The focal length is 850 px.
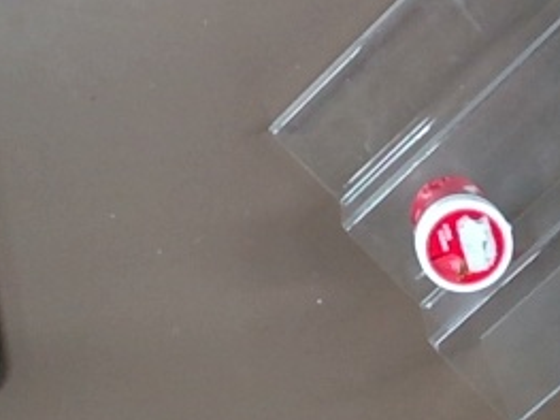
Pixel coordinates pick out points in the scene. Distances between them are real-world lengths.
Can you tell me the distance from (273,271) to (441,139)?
0.527 ft

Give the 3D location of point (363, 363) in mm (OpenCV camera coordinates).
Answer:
(64, 118, 653)

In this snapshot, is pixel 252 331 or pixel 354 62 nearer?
pixel 354 62

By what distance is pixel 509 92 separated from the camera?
0.590 metres

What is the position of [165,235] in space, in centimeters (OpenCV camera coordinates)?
(-8.6, 1.9, 65.1)

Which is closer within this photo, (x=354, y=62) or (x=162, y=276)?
(x=354, y=62)

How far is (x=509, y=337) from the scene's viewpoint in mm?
609

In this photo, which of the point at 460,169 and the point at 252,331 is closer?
the point at 460,169

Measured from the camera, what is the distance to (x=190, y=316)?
0.663m

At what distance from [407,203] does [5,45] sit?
313 mm

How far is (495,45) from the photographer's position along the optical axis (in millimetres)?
588

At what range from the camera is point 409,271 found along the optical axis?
1.994ft

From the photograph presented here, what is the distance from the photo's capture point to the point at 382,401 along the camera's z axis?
0.658 meters

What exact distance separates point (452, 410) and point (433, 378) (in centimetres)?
3.0

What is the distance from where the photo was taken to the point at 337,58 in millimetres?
603

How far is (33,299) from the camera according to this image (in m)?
0.676

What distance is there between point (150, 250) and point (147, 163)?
0.220 feet

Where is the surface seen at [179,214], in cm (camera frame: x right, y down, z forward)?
(-7.4, 0.3, 64.5)

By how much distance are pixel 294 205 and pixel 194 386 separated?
165 mm

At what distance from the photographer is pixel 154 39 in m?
0.618

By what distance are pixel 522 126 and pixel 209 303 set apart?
0.888 feet
